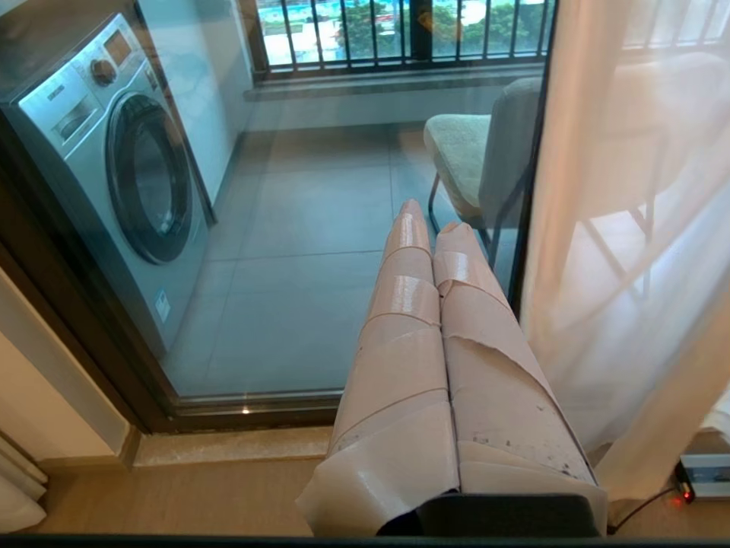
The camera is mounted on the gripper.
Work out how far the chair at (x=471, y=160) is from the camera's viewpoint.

79.3 centimeters

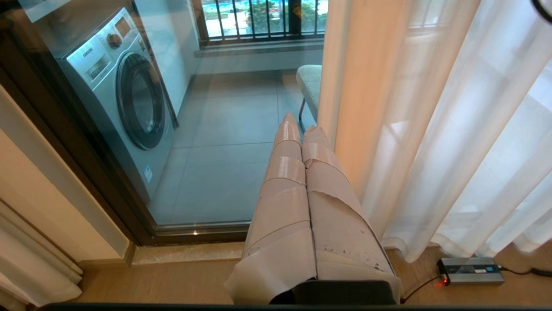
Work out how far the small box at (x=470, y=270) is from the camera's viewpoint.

116.7 centimeters

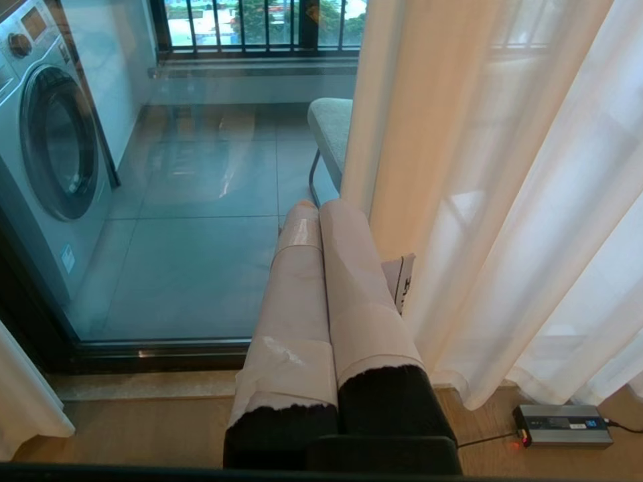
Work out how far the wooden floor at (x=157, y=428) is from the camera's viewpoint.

116.1 centimeters

